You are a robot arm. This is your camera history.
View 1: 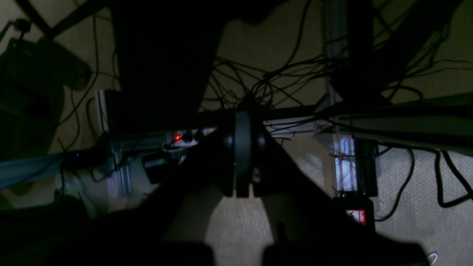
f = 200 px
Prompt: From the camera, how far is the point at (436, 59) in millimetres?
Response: Somewhere near 636 millimeters.

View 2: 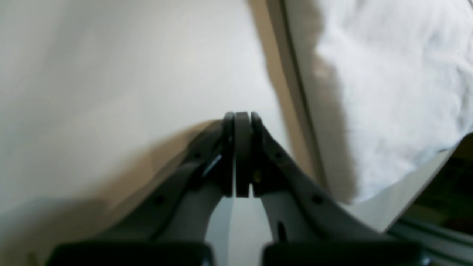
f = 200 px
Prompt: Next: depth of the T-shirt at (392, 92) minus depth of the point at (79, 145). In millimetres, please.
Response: It's 86 millimeters farther away.

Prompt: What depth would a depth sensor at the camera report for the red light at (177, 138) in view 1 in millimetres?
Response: 640 millimeters, roughly.

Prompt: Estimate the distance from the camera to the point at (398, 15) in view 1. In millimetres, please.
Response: 650 millimeters from the camera.

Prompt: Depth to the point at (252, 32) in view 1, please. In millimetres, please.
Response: Roughly 697 millimeters.

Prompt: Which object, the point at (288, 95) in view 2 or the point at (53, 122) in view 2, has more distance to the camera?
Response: Farther: the point at (288, 95) in view 2

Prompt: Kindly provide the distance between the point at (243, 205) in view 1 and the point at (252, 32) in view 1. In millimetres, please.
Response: Roughly 601 millimeters.

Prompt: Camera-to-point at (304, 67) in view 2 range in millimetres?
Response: Approximately 137 millimeters.

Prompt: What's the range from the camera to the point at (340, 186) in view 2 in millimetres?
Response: 160 millimeters, roughly.

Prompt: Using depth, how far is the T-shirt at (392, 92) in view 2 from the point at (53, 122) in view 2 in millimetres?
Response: It comes to 238 millimeters.

